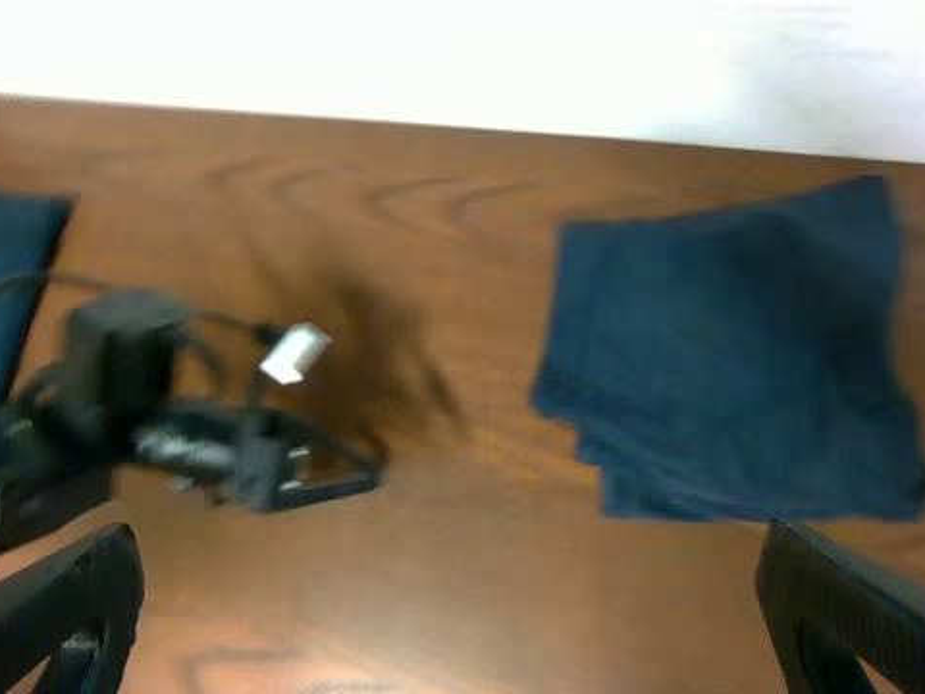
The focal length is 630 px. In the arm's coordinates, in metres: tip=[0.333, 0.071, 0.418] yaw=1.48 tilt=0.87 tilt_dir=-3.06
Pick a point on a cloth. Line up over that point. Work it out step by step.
Cloth: pixel (717, 378)
Where the gripper would land: (565, 618)
Gap right in the picture ≈ 0.130 m
Gap up in the picture ≈ 0.167 m
Picture right, in the arm's axes = (cos(yaw), sin(yaw)) = (cos(1.48), sin(1.48)) = (0.091, 0.996)
Picture up, in the arm's axes = (-sin(yaw), cos(yaw)) = (-0.996, 0.091)
Move = gap right × picture right + gap up × picture up = 0.130 × (0.091, 0.996) + 0.167 × (-0.996, 0.091) = (-0.155, 0.145) m
Goal = tip + move = (0.333, 0.071) + (-0.155, 0.145) = (0.178, 0.216) m
Length of the move = √((-0.155)² + 0.145²) = 0.212 m
Already lined up (within 0.02 m)? 0.212 ≥ 0.02, so no
